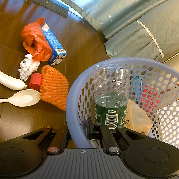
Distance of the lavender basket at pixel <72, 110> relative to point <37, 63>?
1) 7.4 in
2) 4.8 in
1
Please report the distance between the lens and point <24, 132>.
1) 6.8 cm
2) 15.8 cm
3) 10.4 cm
2
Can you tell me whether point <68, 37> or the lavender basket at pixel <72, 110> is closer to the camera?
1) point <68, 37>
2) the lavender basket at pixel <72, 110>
2
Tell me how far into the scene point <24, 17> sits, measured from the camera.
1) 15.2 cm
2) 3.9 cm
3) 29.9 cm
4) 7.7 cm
3
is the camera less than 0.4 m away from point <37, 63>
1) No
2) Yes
2
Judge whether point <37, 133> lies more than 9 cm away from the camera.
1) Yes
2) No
2
